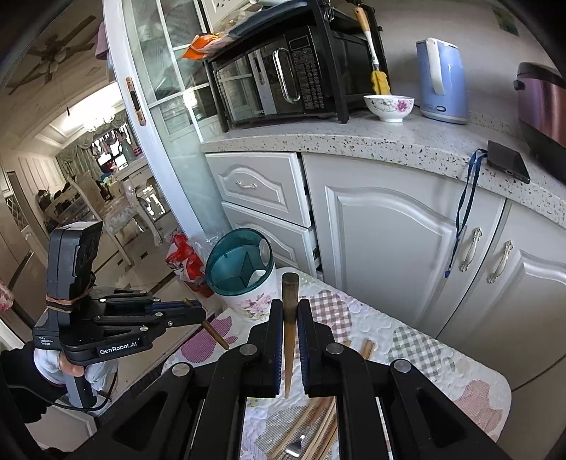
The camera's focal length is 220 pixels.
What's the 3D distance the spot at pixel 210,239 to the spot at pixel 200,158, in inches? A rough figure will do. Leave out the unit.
14
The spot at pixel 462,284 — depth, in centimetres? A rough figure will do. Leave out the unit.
35
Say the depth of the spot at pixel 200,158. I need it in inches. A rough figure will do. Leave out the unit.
31
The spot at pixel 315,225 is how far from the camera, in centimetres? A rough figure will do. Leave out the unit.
61
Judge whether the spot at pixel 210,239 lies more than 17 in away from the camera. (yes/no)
yes
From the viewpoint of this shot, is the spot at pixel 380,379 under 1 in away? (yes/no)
no
